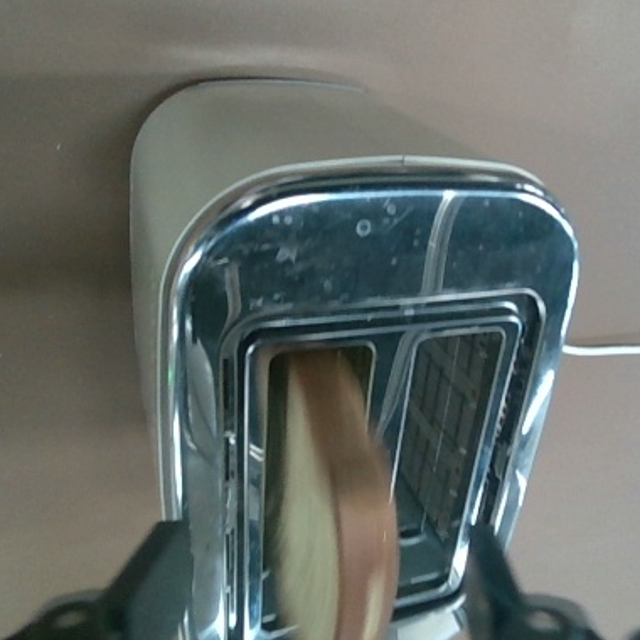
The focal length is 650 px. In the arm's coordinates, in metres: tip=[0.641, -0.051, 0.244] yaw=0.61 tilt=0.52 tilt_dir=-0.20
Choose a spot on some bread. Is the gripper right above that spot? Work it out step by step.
Bread: pixel (332, 534)
Going straight down, the gripper lands at: (266, 406)
Error right in the picture ≈ 0.009 m
Error up in the picture ≈ -0.029 m
Picture right, in the arm's axes = (cos(yaw), sin(yaw)) = (cos(0.61), sin(0.61)) = (0.820, 0.573)
Picture up, in the arm's axes = (-sin(yaw), cos(yaw)) = (-0.573, 0.820)
Move = error right · picture right + error up · picture up = 0.009 · (0.820, 0.573) + (-0.029) · (-0.573, 0.820) = (0.024, -0.019) m
Goal = tip + move = (0.641, -0.051) + (0.024, -0.019) = (0.665, -0.070) m
Distance to move = √(0.024² + (-0.019)²) = 0.031 m
Lined up (within 0.02 m)? 0.031 ≥ 0.02, so no
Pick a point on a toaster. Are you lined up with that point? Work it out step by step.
Toaster: pixel (371, 256)
Going straight down, the gripper lands at: (266, 406)
Error right in the picture ≈ 0.037 m
Error up in the picture ≈ 0.050 m
Picture right, in the arm's axes = (cos(yaw), sin(yaw)) = (cos(0.61), sin(0.61)) = (0.820, 0.573)
Picture up, in the arm's axes = (-sin(yaw), cos(yaw)) = (-0.573, 0.820)
Move = error right · picture right + error up · picture up = 0.037 · (0.820, 0.573) + 0.050 · (-0.573, 0.820) = (0.002, 0.062) m
Goal = tip + move = (0.641, -0.051) + (0.002, 0.062) = (0.643, 0.011) m
Distance to move = √(0.002² + 0.062²) = 0.062 m
Lined up (within 0.02 m)? 0.062 ≥ 0.02, so no
